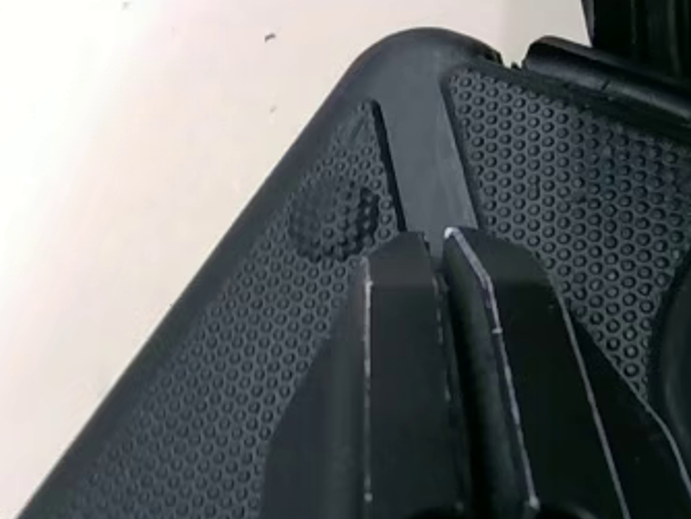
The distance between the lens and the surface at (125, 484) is 0.110m.
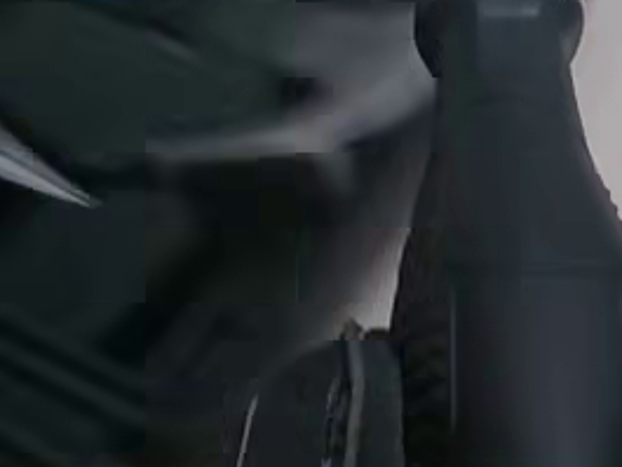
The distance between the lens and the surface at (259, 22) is 0.228m.
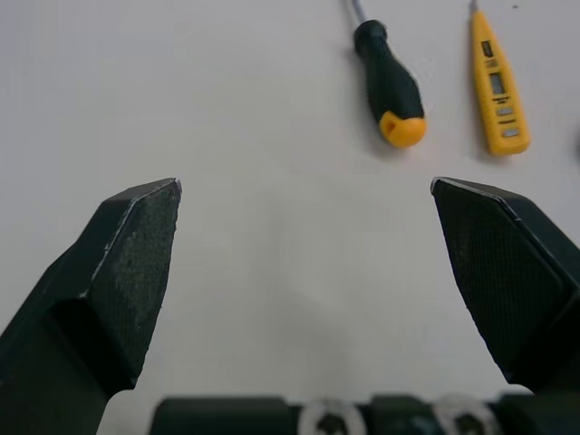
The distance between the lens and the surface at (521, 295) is 0.063m.
